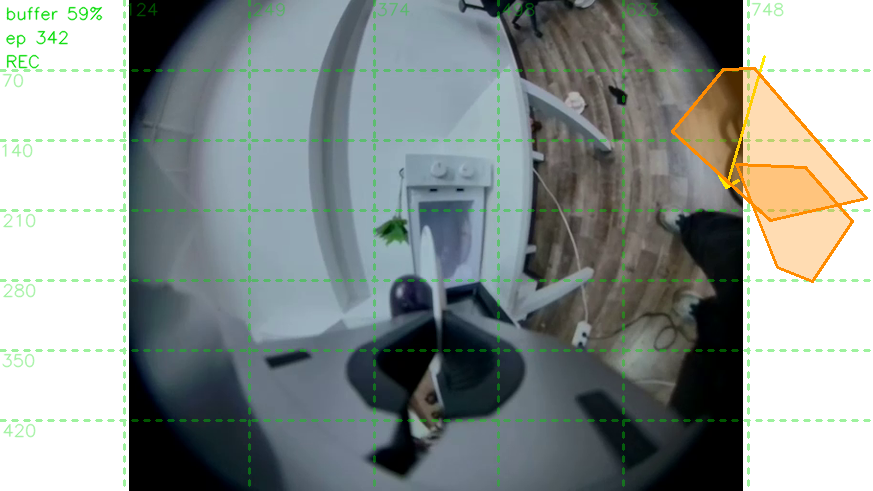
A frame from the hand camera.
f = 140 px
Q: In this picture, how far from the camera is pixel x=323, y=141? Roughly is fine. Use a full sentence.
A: Seen from the camera, pixel x=323, y=141 lies at a depth of 60 centimetres.
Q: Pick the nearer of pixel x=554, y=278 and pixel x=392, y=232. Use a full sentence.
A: Checking pixel x=554, y=278 against pixel x=392, y=232, the one with less depth is pixel x=392, y=232.
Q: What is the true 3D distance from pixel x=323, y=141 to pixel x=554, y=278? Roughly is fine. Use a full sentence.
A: The distance separating pixel x=323, y=141 and pixel x=554, y=278 is roughly 173 centimetres.
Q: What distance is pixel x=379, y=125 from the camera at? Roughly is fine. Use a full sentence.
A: The camera's distance to pixel x=379, y=125 comes out to 66 centimetres.
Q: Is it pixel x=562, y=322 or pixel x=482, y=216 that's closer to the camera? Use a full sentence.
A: From the camera's viewpoint, the closer of pixel x=562, y=322 and pixel x=482, y=216 is pixel x=482, y=216.
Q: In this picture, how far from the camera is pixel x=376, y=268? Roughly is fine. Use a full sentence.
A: The distance from the camera to pixel x=376, y=268 is 90 centimetres.
